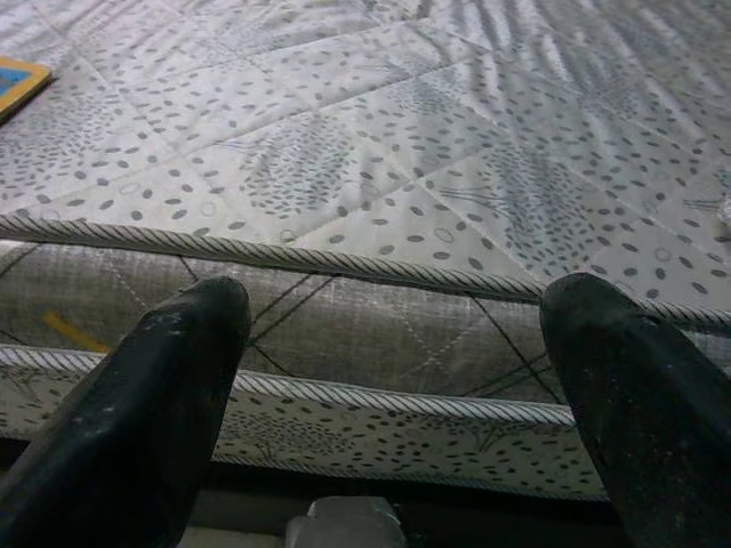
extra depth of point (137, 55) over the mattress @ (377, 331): 12.9 centimetres.
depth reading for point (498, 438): 28.8 centimetres.
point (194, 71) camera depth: 35.0 centimetres.
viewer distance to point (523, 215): 26.8 centimetres.
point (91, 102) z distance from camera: 31.3 centimetres.
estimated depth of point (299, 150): 29.2 centimetres.
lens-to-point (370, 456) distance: 32.7 centimetres.
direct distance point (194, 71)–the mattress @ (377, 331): 25.9 centimetres.
